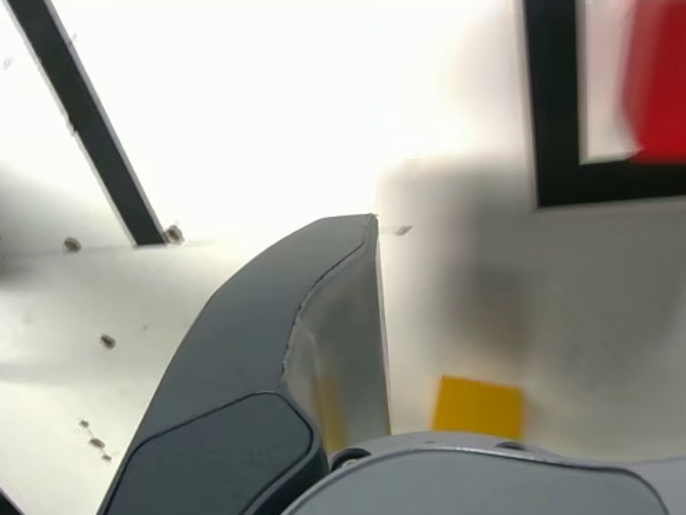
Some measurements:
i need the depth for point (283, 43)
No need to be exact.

Its depth is about 8 in.

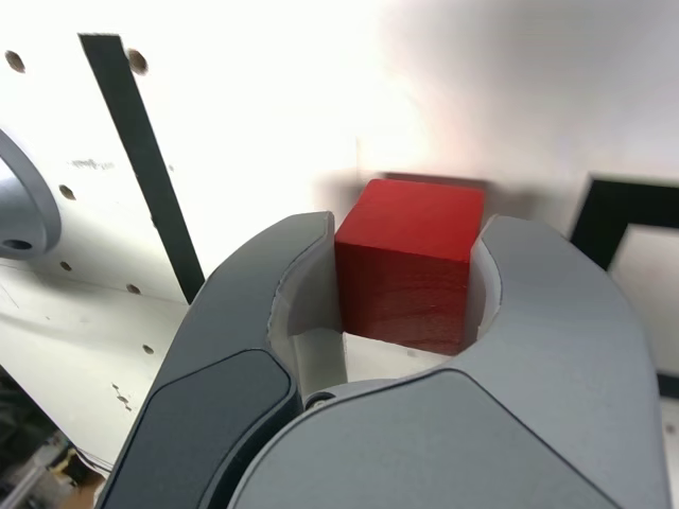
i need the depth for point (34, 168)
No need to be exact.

Its depth is about 9 in.

